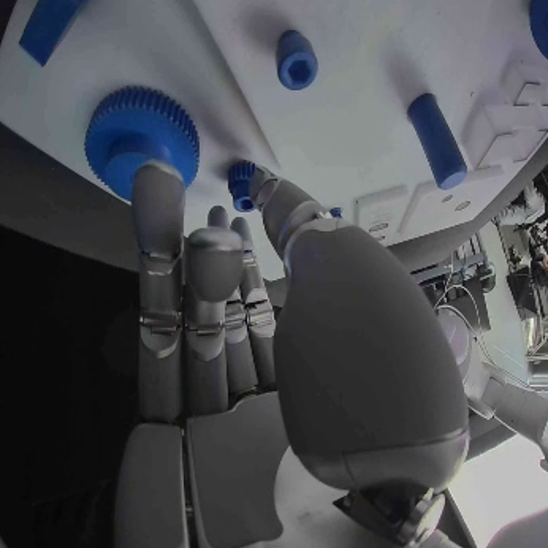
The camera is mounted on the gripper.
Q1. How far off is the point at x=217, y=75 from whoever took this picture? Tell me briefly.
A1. About 73 mm from the camera.

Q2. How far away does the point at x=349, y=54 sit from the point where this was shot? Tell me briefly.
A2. Around 60 mm.

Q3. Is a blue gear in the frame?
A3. yep

